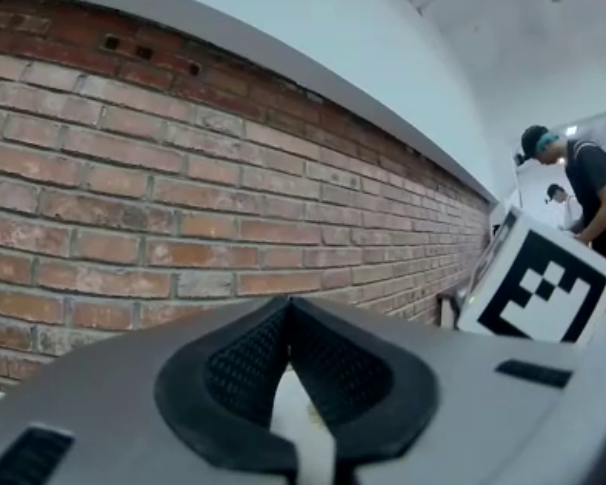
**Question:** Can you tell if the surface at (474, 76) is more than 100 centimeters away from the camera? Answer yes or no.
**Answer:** yes

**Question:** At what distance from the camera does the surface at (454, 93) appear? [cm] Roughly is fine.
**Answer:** about 138 centimeters

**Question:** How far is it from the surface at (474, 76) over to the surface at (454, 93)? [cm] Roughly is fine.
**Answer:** about 181 centimeters

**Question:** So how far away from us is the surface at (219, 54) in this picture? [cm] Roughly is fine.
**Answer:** about 44 centimeters

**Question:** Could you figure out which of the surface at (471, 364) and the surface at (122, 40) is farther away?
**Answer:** the surface at (122, 40)

